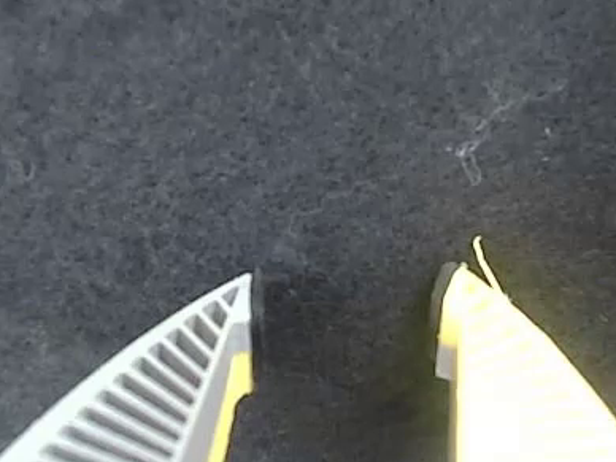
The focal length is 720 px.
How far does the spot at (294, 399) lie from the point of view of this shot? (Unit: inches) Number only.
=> 5.8
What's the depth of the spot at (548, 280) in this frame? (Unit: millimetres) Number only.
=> 135
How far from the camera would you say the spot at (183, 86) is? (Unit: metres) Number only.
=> 0.124
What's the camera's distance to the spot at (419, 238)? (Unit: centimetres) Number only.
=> 13.3
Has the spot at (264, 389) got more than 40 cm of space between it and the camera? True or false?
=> False.
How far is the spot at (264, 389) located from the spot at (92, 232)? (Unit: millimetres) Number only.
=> 46
